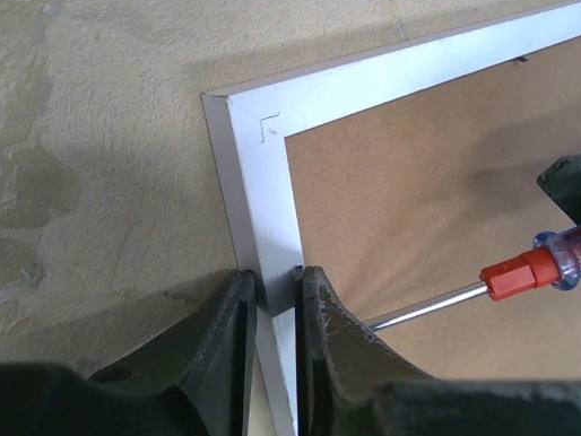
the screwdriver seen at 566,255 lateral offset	92 millimeters right
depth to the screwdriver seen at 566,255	155 millimeters
